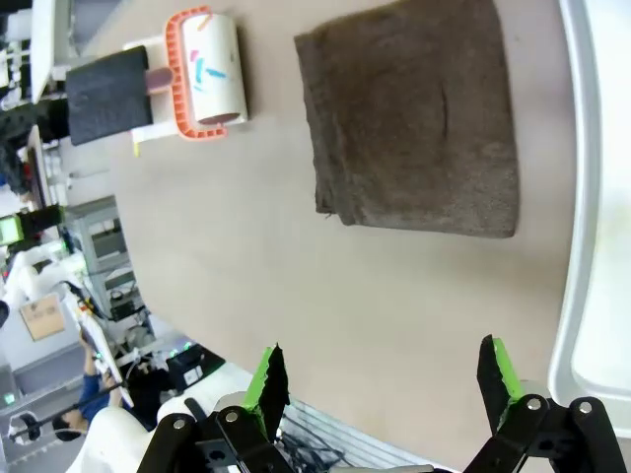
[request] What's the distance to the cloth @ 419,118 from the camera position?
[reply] ~22.3 cm
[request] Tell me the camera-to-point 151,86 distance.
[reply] ~28.3 cm
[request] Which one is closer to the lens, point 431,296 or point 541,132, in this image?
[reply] point 541,132
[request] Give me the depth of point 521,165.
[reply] ~19.4 cm
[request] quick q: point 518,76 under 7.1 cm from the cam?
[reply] no
